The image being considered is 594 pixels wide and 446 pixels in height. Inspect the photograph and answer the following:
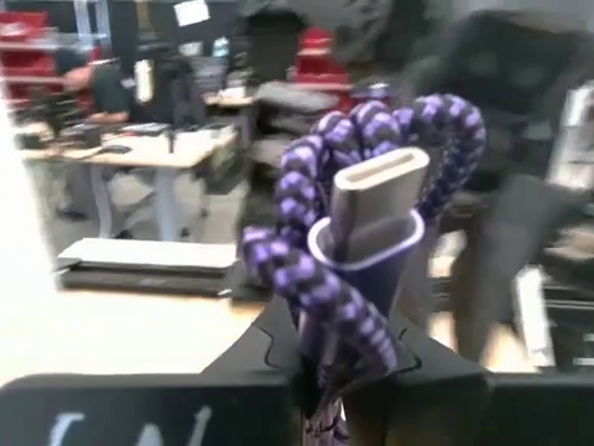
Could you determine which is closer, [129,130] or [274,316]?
[274,316]

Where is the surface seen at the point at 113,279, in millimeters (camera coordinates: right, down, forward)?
(-306, 94, 654)

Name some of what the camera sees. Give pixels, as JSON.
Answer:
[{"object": "purple braided USB cable", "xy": [361, 236]}]

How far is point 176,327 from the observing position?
56.0 cm

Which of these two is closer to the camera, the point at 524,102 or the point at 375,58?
the point at 524,102

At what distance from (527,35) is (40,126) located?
2.29m

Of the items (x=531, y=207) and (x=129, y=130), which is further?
(x=129, y=130)

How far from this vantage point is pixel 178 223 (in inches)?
87.69

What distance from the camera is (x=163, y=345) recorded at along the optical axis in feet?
1.72

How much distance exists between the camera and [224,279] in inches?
26.05

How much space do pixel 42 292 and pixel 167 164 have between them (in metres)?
1.67

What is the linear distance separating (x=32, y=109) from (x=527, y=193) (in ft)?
7.43

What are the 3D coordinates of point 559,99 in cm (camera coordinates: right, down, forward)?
(10.1, -4.7, 15.7)

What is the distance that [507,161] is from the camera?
0.17 m

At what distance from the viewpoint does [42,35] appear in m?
3.84

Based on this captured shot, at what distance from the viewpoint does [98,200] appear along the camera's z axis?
89.94 inches

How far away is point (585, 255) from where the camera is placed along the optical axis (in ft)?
0.58

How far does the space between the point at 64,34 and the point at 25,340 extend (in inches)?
184.56
